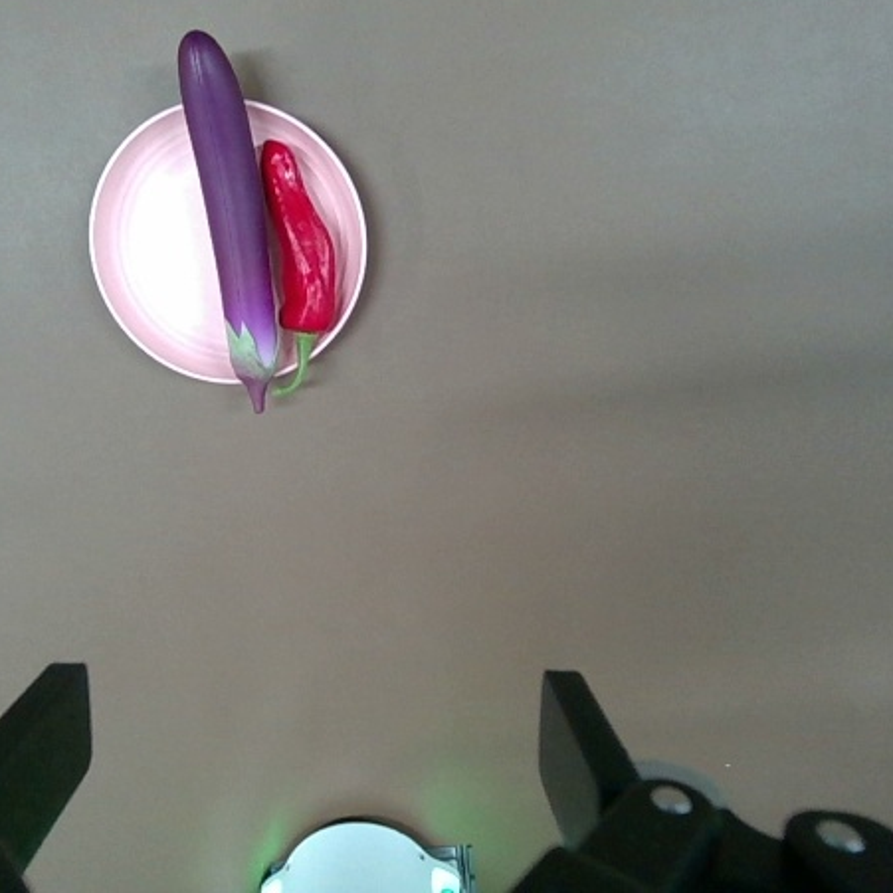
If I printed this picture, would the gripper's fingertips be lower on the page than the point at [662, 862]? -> No.
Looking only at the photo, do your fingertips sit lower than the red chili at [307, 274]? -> Yes.
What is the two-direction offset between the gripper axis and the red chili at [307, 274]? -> Left 2.9 cm; up 13.4 cm.
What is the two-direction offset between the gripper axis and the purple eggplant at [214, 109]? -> Left 8.5 cm; up 23.4 cm.
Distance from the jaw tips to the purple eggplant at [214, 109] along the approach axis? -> 34.2 cm.
